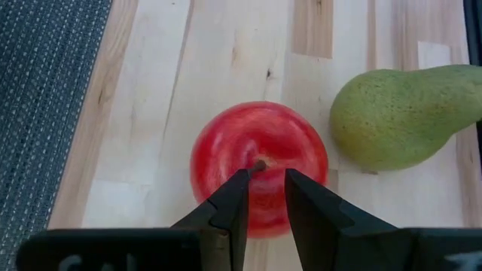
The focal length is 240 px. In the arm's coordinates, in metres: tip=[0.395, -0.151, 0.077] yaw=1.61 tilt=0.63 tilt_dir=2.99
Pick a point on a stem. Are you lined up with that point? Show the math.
Stem: at (259, 163)
Going straight down, the gripper lands at: (260, 182)
Offset right in the picture ≈ 0.000 m
Offset up in the picture ≈ 0.010 m
Picture right, in the arm's axes = (cos(yaw), sin(yaw)) = (cos(1.61), sin(1.61)) = (-0.039, 0.999)
Picture up, in the arm's axes = (-sin(yaw), cos(yaw)) = (-0.999, -0.039)
Move = offset right × picture right + offset up × picture up = 0.000 × (-0.039, 0.999) + 0.010 × (-0.999, -0.039) = (-0.010, 0.000) m
Target = tip + move = (0.395, -0.151) + (-0.010, 0.000) = (0.385, -0.151) m
Distance to move = √((-0.010)² + 0.000²) = 0.010 m
Lined up (within 0.02 m)? 0.010 < 0.02, so yes
